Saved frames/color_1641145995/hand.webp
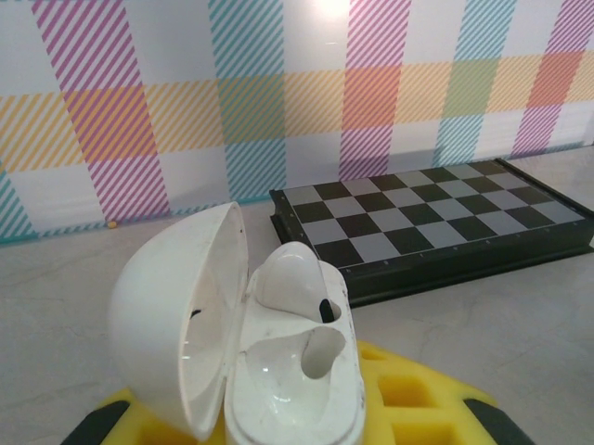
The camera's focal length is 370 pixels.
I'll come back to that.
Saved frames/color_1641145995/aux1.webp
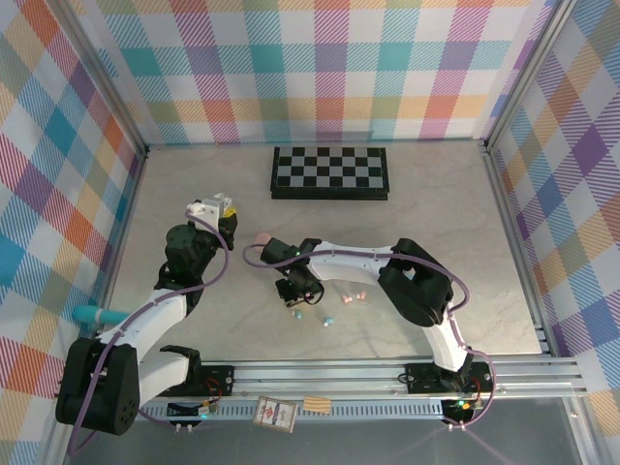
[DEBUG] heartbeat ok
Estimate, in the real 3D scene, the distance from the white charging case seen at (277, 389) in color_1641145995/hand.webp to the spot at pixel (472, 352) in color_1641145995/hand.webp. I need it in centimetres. The segment joining the white charging case seen at (277, 389) in color_1641145995/hand.webp and the spot at pixel (472, 352) in color_1641145995/hand.webp has a length of 32.1 cm.
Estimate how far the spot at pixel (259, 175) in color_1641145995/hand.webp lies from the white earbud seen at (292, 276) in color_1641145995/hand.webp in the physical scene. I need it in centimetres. The white earbud seen at (292, 276) in color_1641145995/hand.webp and the spot at pixel (259, 175) in color_1641145995/hand.webp are 48.4 cm apart.
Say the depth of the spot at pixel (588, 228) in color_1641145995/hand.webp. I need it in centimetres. The distance from the camera to the spot at pixel (588, 228) in color_1641145995/hand.webp is 40.6 cm.
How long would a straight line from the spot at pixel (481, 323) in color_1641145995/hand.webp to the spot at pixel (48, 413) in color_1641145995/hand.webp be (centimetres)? The vector from the spot at pixel (481, 323) in color_1641145995/hand.webp to the spot at pixel (48, 413) in color_1641145995/hand.webp has a length of 37.7 cm.
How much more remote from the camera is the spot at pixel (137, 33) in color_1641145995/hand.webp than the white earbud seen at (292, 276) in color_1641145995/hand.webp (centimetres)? Along the optical axis, the spot at pixel (137, 33) in color_1641145995/hand.webp is offset behind the white earbud seen at (292, 276) in color_1641145995/hand.webp by 33.6 cm.
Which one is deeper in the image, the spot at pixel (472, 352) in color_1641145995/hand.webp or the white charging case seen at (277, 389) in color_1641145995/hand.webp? Of the white charging case seen at (277, 389) in color_1641145995/hand.webp and the spot at pixel (472, 352) in color_1641145995/hand.webp, the one farther from the camera is the spot at pixel (472, 352) in color_1641145995/hand.webp.
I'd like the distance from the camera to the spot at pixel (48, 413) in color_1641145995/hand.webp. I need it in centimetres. Seen from the camera, the spot at pixel (48, 413) in color_1641145995/hand.webp lies at a depth of 27.6 cm.
